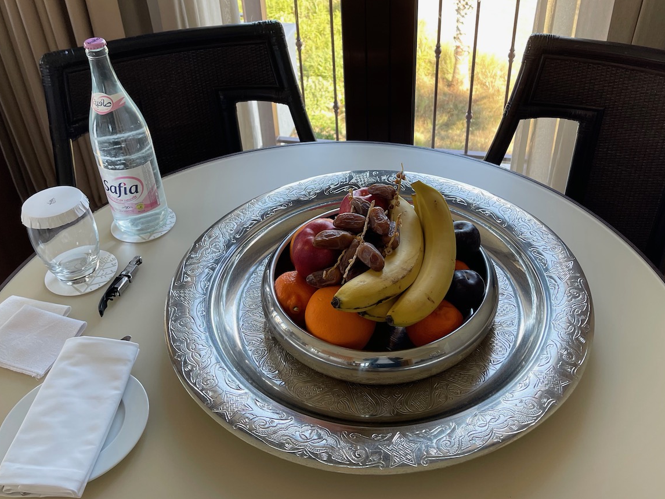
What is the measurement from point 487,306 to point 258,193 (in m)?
0.51

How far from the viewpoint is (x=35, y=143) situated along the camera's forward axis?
2092mm

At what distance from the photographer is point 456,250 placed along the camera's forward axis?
0.79m

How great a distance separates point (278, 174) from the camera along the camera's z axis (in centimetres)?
114

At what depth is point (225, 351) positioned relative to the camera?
759 millimetres

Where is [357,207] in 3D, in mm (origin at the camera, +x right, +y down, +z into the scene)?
(31, -53, 773)

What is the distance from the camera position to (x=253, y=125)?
2.01m

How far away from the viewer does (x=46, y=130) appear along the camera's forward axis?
2.04 meters

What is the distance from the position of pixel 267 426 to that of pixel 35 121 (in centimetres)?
175

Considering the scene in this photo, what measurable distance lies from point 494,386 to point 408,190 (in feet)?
1.39

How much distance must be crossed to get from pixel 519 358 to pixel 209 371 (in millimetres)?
363

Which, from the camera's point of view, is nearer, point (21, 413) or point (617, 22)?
point (21, 413)

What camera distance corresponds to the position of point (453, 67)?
2.44 m

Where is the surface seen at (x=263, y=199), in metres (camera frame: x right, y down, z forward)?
(-0.11, -0.08, 1.02)

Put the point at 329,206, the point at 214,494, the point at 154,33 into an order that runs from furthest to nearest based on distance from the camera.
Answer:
the point at 154,33, the point at 329,206, the point at 214,494

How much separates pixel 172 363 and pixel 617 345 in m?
0.55

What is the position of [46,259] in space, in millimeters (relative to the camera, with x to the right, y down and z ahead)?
(-403, 13, 887)

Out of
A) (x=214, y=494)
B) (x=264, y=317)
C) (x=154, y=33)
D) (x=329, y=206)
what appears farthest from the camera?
(x=154, y=33)

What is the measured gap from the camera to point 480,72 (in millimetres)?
2423

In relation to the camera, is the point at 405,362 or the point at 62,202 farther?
the point at 62,202

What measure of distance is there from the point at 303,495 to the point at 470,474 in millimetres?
174

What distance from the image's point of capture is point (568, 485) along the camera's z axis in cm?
63
